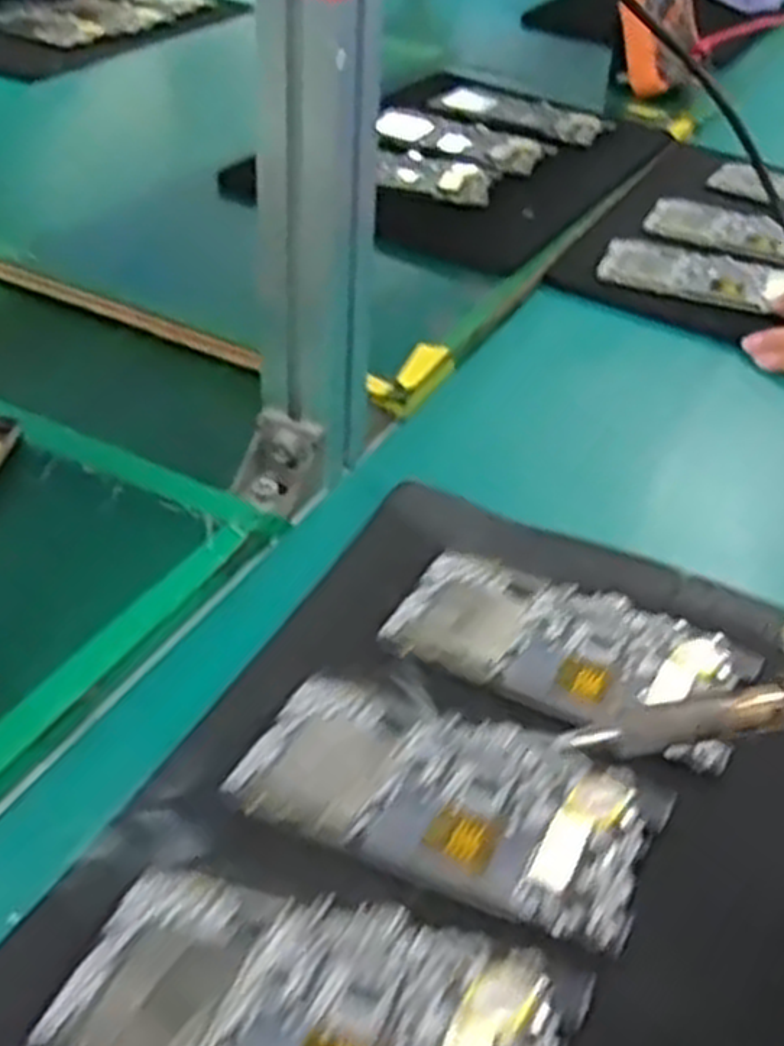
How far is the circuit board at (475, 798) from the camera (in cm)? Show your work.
Edges: (229, 774), (629, 930)
True size ≈ 16.3 cm
Size in the image = √((629 − 229)² + (930 − 774)²) = 429 px
Focal length ≈ 1140 px
Depth = focal length × true size ÷ size in the image = 1140 × 16.3 ÷ 429 = 43.3 cm
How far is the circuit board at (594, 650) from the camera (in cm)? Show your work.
Edges: (435, 558), (753, 682)
True size ≈ 15.2 cm
Size in the image = √((753 − 435)² + (682 − 558)²) = 341 px
Depth = focal length × true size ÷ size in the image = 1140 × 15.2 ÷ 341 = 50.8 cm
